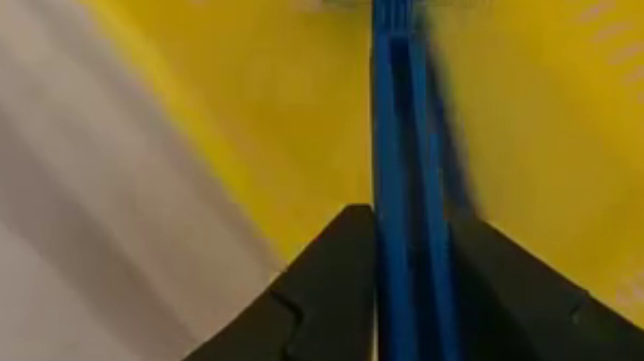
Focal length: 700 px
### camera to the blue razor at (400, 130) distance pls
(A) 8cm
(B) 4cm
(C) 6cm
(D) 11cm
(D)

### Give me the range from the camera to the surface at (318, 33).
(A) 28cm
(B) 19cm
(B)

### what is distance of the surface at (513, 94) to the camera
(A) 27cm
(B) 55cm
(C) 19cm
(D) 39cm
(C)

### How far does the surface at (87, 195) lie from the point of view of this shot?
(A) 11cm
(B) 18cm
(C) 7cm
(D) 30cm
(B)

